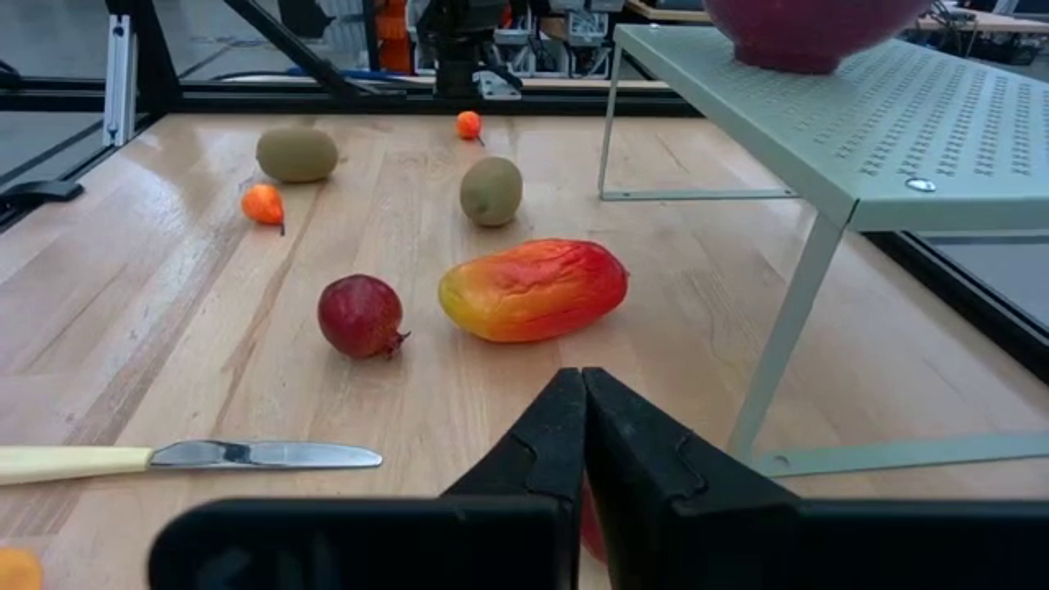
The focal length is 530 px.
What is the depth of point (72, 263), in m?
0.391
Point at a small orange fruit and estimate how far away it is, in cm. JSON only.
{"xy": [259, 204], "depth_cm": 43.8}
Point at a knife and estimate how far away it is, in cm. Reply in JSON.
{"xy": [30, 464], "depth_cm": 24.4}
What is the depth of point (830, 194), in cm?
18.7
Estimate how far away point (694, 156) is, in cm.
62.1
